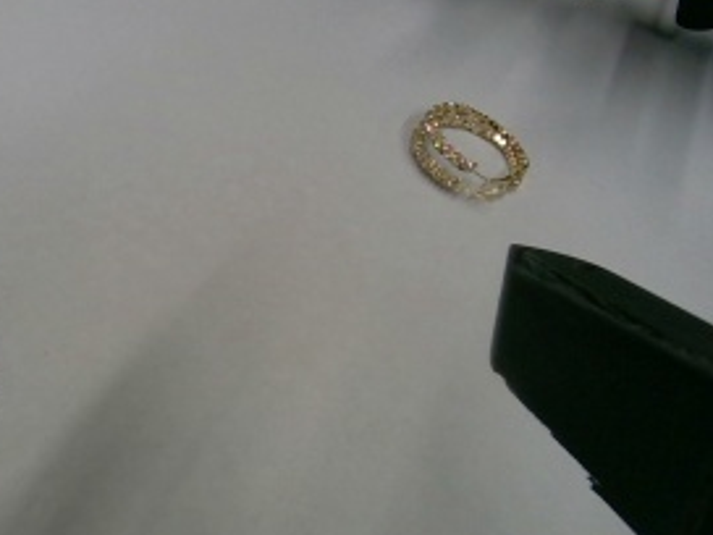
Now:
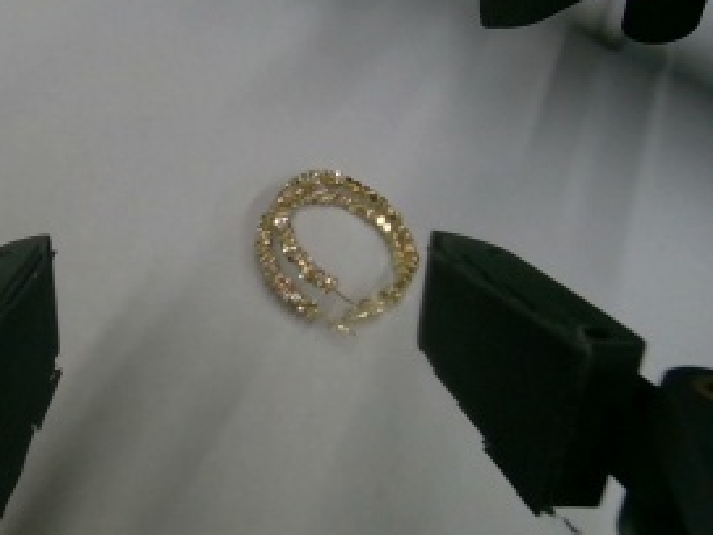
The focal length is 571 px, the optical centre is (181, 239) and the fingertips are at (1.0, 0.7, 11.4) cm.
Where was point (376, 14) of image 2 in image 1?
[477, 9]
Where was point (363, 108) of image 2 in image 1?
[476, 68]
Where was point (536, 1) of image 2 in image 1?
out of view
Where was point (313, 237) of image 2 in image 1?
[451, 143]
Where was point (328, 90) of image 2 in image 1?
[449, 55]
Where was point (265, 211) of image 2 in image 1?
[416, 126]
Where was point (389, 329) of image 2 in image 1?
[512, 202]
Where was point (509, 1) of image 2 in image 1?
out of view
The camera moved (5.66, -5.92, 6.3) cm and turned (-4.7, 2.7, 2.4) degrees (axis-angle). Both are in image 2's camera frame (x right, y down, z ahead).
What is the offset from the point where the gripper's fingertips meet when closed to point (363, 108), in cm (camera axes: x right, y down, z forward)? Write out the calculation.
Same point in image 1: (476, 68)
Lens distortion: small
Corrected for the turn = (476, 68) rotated by (4.7, -2.7, -2.4) degrees = (442, 8)
Disparity in y = 8 - 108 = -100 px
Pixels from centre = 8 - 239 = -231 px
Depth = (focal length * move down - pixels from centre * move ahead) / disparity = (571 * (-5.92) - (-231) * 6.3) / (-100) = (-3380.32 - (-1455.3)) / (-100) = -1925.02 / (-100) = 19.3 cm
Right of the camera = (x - centre x) * depth / focal length = (363 - 181) * 19.3 / 571 = 6.2 cm
Down from the camera = (y - centre y) * depth / focal length = (108 - 239) * 19.3 / 571 = -4.4 cm
From the fingertips = (right, down, depth) - fingertips = (6.2, -4.4, 19.3) - (1.0, 0.7, 11.4) = (5.2, -5.1, 7.9) cm
Would the fingertips close on that exact spot? no
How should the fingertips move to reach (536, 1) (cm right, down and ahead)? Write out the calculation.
Same point in image 1: out of view, so can't triangulate
Depth by eye ≈ 13.2 cm
Right of the camera = (x - centre x) * depth / focal length = (536 - 181) * 13.2 / 571 = 8.2 cm
Down from the camera = (y - centre y) * depth / focal length = (1 - 239) * 13.2 / 571 = -5.5 cm
From the fingertips = (right, down, depth) - fingertips = (8.2, -5.5, 13.2) - (1.0, 0.7, 11.4) = (7.2, -6.2, 1.8) cm
Would the fingertips close on that exact spot? no
